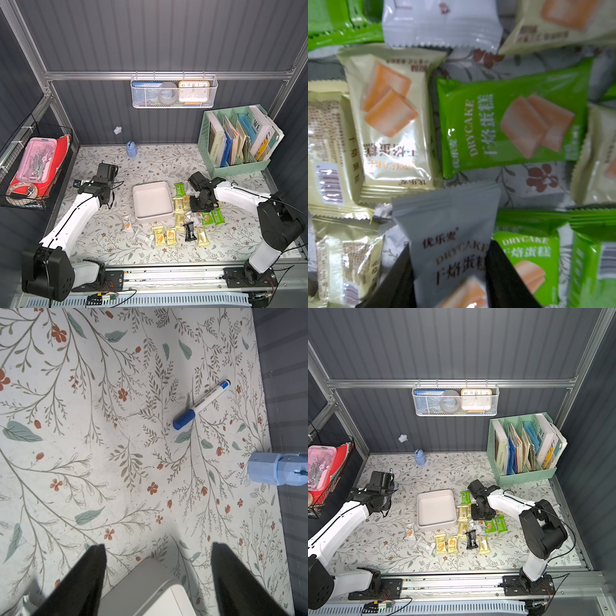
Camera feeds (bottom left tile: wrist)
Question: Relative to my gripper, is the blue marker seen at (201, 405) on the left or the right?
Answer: Right

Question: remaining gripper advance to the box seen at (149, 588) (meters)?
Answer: 0.066 meters

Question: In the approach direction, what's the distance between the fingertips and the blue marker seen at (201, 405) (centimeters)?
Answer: 23.4 centimeters

